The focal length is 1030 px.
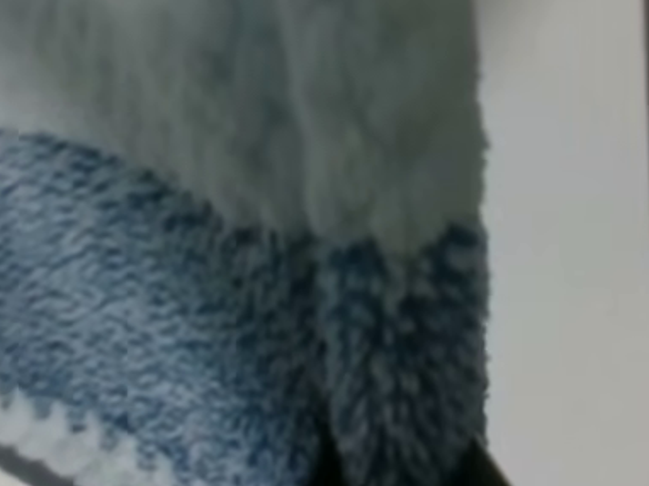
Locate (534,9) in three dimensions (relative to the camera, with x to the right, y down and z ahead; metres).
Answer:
(0.045, -0.050, 0.220)

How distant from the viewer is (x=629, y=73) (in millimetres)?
227

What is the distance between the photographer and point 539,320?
0.247 m

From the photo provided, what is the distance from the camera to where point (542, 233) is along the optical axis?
23.9 cm

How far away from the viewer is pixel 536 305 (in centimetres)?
24.5

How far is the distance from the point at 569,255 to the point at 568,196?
15 millimetres

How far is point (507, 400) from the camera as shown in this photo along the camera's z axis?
0.832 ft

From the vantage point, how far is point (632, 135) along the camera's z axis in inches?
9.10

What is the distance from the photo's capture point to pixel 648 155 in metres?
0.234

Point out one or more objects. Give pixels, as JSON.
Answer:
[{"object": "hem", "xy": [24, 471]}]

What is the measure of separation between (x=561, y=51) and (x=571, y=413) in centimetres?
9.0

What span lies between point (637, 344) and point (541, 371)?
0.079 ft

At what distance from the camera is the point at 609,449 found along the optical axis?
26.0cm

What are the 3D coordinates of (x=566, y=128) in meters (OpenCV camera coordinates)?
(0.054, -0.026, 0.230)

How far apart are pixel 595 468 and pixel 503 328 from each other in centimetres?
4.7
